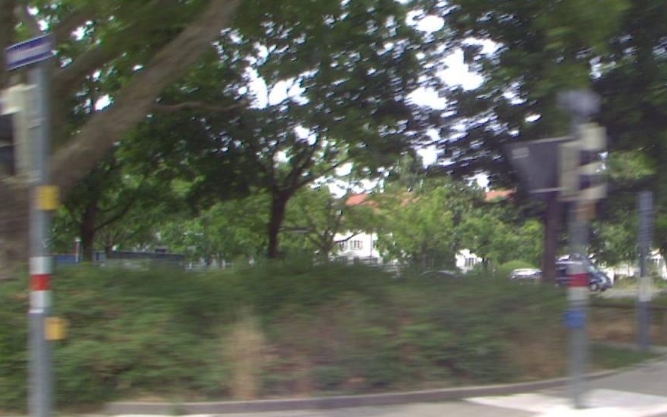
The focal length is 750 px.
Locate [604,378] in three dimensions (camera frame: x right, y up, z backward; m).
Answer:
(3.84, -2.30, -10.08)

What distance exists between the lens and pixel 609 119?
59.8 ft

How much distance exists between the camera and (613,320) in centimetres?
1643

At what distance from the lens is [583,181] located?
8.04m

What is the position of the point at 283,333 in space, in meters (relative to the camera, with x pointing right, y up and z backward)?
(-0.58, -1.45, -9.19)

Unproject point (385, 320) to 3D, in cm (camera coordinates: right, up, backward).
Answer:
(74, -152, -1058)

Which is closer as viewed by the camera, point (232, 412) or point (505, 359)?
point (232, 412)

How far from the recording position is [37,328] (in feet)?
29.3

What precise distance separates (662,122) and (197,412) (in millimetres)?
12906

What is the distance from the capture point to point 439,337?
8964 mm

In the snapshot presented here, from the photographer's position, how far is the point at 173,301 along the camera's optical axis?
9.73m

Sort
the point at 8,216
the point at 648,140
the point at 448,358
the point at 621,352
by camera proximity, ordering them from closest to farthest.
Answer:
the point at 448,358 < the point at 8,216 < the point at 621,352 < the point at 648,140

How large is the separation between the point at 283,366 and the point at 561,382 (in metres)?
3.66

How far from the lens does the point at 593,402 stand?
8635mm

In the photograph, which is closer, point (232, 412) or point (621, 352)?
point (232, 412)

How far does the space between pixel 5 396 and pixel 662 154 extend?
574 inches

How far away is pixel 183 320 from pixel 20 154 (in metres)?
3.20

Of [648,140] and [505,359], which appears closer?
[505,359]

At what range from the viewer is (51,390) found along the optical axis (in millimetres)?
7365

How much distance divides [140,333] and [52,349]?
1.69m

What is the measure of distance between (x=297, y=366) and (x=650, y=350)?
22.7 feet

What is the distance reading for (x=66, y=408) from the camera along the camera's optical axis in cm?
853

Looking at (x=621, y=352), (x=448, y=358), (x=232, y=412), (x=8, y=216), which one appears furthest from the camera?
(x=621, y=352)
